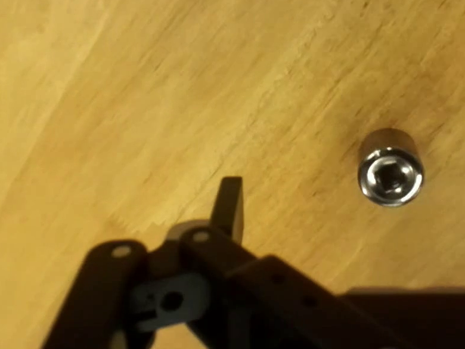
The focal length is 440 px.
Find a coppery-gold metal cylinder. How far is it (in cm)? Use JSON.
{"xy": [391, 172], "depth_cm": 19.0}
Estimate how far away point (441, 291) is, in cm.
22.9
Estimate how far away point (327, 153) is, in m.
0.22
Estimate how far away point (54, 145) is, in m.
0.25
